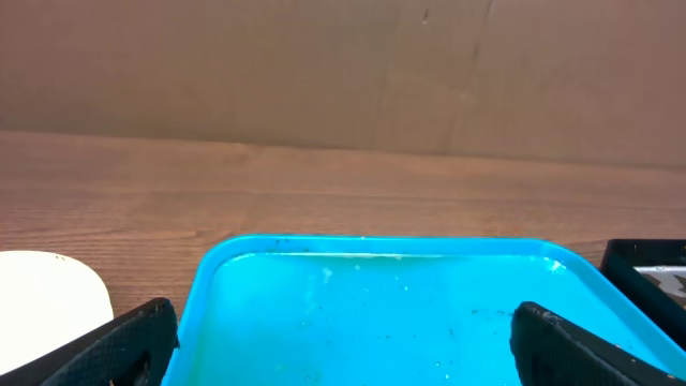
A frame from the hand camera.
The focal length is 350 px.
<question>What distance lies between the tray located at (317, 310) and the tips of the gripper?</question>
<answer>8.7 inches</answer>
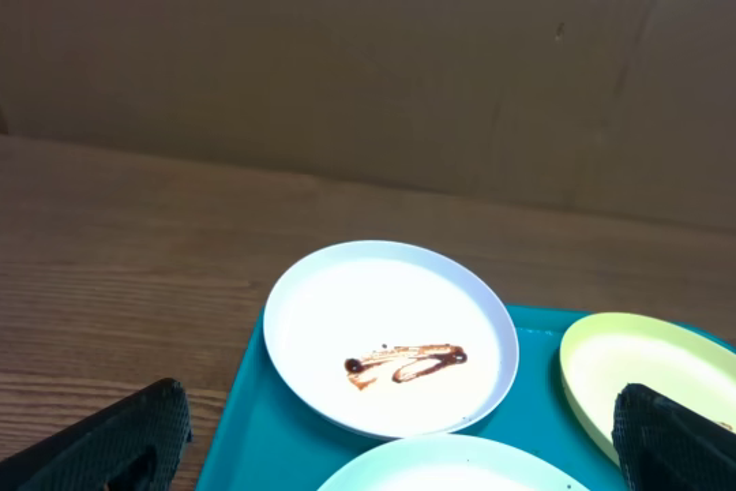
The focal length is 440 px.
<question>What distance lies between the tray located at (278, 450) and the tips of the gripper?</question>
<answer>7.6 inches</answer>
